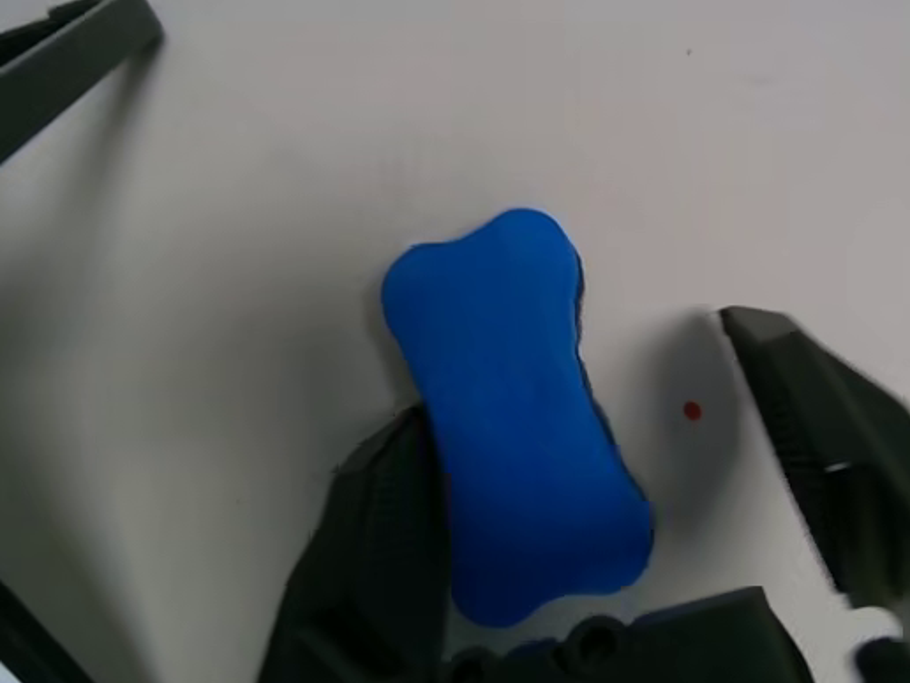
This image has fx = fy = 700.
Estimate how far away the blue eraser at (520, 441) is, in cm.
13.3
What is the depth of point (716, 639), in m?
0.070
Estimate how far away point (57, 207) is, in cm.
13.7
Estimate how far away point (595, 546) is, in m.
0.131
